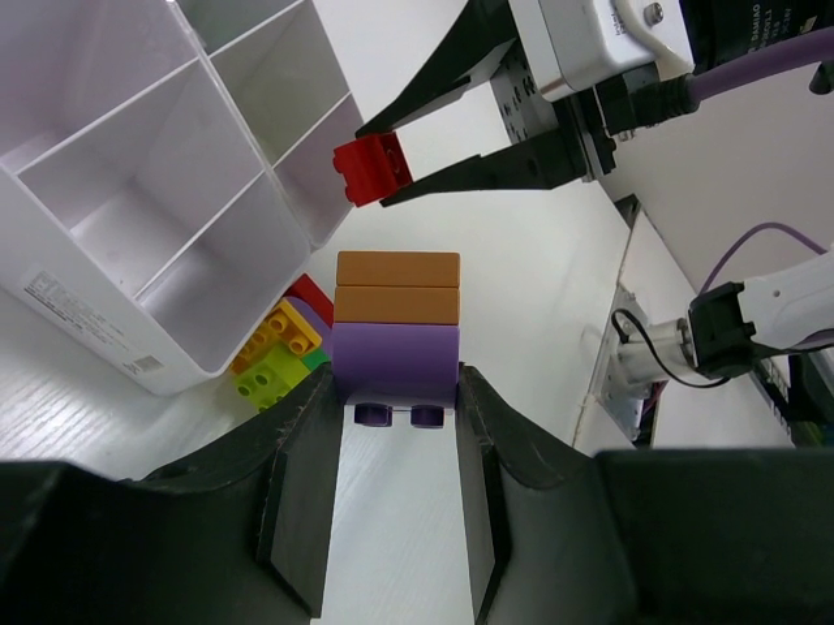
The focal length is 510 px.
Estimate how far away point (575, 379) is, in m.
0.55
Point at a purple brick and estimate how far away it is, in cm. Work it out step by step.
Location: (386, 363)
Edge pixels: (333, 363), (458, 366)
Apparent size = sqrt((458 - 333)**2 + (366 - 363)**2) = 125 px
Real size ~ 3.1 cm
Distance from the camera = focal length * real size / apparent size = 510 * 3.1 / 125 = 12.6 cm
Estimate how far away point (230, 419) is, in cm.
29.4
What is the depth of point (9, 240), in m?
0.19
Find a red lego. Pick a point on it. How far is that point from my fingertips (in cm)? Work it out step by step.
Where the fingertips would meet: pixel (398, 376), depth ~ 14.9 cm
Red lego: pixel (372, 163), depth ~ 26.2 cm
Ahead = object depth - fingertip depth = 26.2 - 14.9 = 11.3 cm
Right of the fingertips ~ -1.9 cm
Down from the fingertips ~ -9.5 cm
Straight-line distance = sqrt(ahead**2 + right**2 + down**2) = sqrt(11.3**2 + (-1.9)**2 + (-9.5)**2) = 14.9 cm
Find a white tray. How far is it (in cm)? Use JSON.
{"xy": [172, 189], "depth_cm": 28.2}
